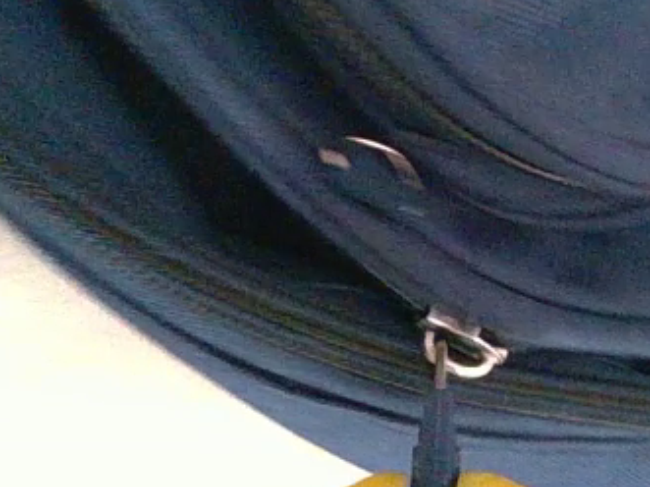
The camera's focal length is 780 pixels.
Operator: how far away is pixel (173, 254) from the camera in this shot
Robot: 0.111 m.
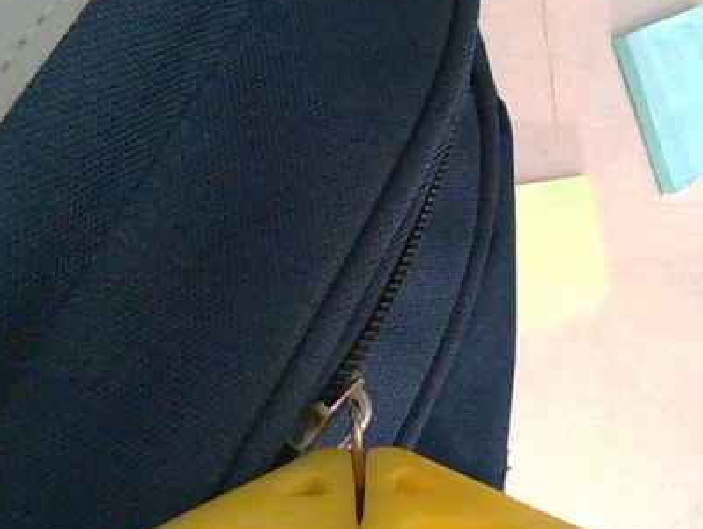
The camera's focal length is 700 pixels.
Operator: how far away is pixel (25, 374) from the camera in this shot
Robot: 0.087 m.
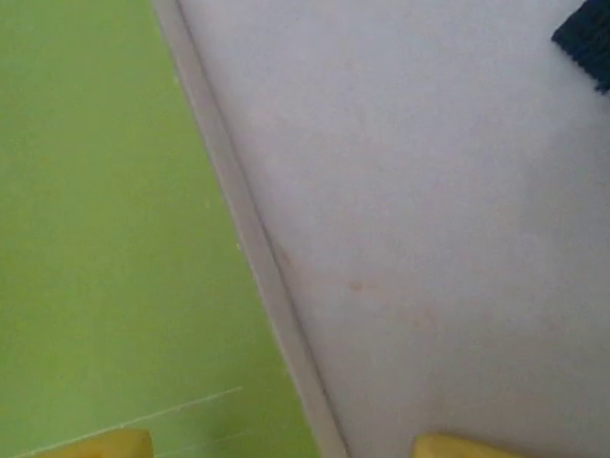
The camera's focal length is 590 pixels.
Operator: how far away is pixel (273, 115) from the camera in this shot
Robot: 0.100 m.
